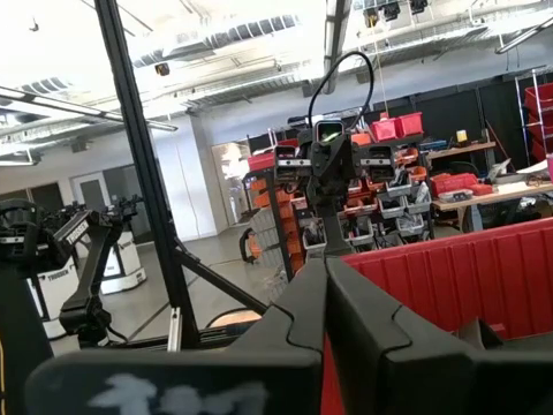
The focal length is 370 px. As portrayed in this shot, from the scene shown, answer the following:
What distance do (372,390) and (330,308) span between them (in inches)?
1.01

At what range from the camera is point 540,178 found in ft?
7.387

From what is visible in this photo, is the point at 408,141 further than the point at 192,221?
No

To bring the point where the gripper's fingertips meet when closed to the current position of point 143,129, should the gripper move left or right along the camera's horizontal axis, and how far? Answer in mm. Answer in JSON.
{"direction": "left", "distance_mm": 289}

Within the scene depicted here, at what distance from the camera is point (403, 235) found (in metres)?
2.274

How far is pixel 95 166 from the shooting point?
16.367 ft

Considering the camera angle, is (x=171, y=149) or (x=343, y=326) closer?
(x=343, y=326)

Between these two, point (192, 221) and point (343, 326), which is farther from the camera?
point (192, 221)

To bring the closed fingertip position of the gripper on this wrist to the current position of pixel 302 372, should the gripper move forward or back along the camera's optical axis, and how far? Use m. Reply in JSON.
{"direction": "back", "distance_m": 0.075}

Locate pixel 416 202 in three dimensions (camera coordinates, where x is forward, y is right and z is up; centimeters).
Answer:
(220.8, 84.0, 3.1)

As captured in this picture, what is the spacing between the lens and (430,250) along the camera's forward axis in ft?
1.851

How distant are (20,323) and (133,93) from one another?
2294 millimetres

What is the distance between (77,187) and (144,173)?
4.838m

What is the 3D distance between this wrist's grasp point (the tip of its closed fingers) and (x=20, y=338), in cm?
288.1

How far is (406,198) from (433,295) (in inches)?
69.13

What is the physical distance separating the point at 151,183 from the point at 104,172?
15.342ft

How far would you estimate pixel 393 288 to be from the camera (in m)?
0.577

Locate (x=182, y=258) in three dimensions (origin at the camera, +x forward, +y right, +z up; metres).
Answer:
(0.807, -0.202, -0.111)

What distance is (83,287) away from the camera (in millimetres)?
862

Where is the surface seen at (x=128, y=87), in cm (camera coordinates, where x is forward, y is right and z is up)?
(76.0, -29.9, 24.4)

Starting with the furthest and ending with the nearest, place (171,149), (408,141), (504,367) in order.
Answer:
(171,149) → (408,141) → (504,367)

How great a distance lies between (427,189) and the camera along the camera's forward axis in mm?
2239

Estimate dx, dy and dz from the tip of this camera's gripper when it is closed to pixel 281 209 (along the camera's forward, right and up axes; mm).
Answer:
(2568, 26, 6)

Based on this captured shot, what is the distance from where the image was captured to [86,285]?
86.3 cm

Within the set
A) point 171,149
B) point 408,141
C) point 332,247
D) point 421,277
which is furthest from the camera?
point 171,149

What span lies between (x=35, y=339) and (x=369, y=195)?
2.366 metres

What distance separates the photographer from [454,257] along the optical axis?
0.559 meters
